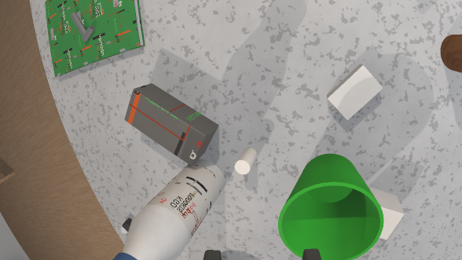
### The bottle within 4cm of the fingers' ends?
No.

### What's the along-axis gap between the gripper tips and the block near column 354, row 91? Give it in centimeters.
11.4

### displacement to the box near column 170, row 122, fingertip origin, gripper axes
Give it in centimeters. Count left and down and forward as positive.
(+8.5, -2.8, +13.4)

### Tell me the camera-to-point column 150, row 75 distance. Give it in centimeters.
26.7

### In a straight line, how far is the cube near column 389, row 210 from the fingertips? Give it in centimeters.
15.2

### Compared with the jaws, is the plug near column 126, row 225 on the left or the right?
left

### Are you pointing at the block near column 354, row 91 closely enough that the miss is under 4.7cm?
No.

